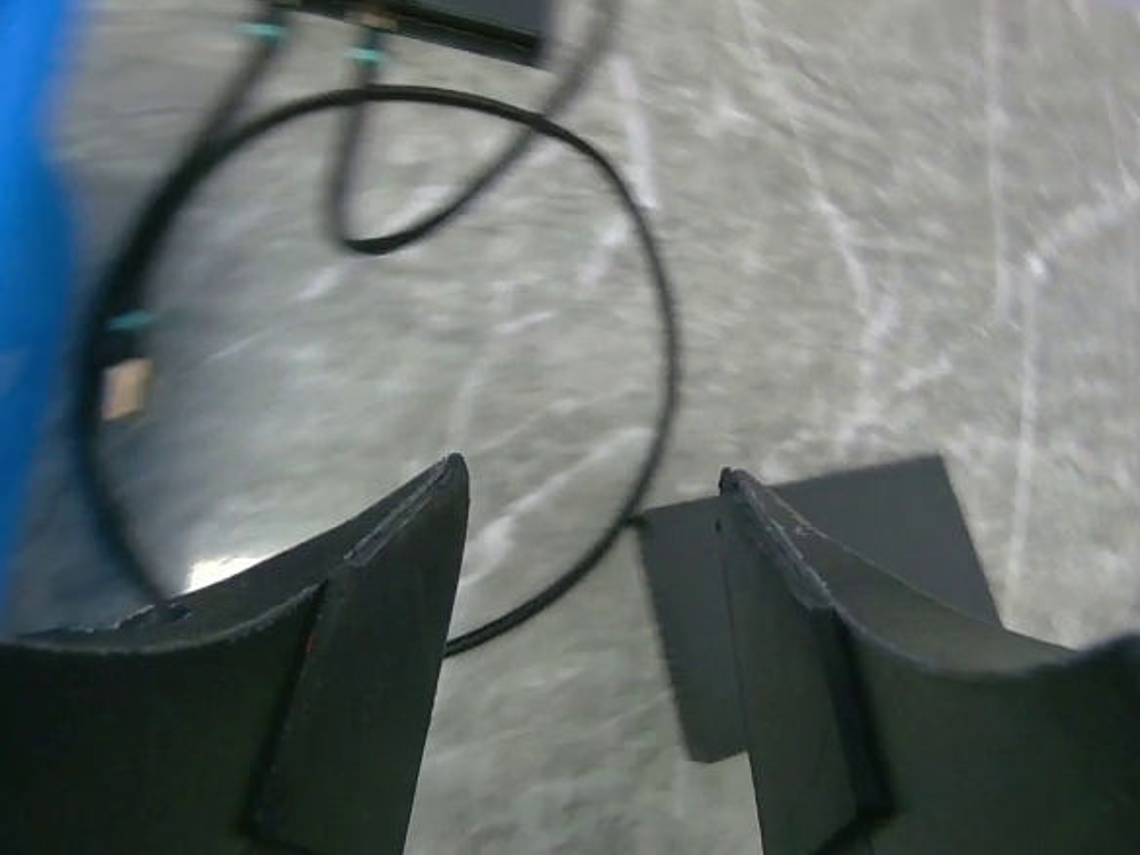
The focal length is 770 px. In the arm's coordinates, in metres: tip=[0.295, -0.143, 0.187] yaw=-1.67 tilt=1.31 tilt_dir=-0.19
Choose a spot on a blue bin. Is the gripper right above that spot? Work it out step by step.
Blue bin: at (36, 229)
Where the gripper would land: (461, 602)
Offset right in the image ~ -0.132 m
Offset up in the image ~ 0.069 m
Image right, in the arm's axes = (cos(yaw), sin(yaw)) = (cos(-1.67), sin(-1.67)) = (-0.099, -0.995)
Image up, in the arm's axes = (-sin(yaw), cos(yaw)) = (0.995, -0.099)
Move = offset right * image right + offset up * image up = -0.132 * (-0.099, -0.995) + 0.069 * (0.995, -0.099) = (0.082, 0.125) m
New position = tip + move = (0.295, -0.143) + (0.082, 0.125) = (0.377, -0.018) m
Length of the move = sqrt(0.082**2 + 0.125**2) = 0.149 m
Lined up (within 0.02 m)? 0.149 >= 0.02, so no
